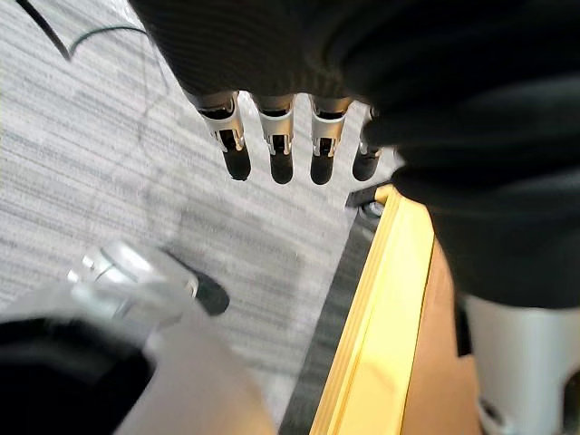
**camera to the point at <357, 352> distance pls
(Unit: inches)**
~19.7 inches

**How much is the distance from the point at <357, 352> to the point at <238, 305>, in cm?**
~26.3 centimeters

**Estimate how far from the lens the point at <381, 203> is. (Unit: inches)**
~25.6 inches

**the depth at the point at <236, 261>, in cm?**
~60.6 centimeters

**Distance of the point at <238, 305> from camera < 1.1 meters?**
Yes

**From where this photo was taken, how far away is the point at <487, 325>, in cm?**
~6.1 centimeters

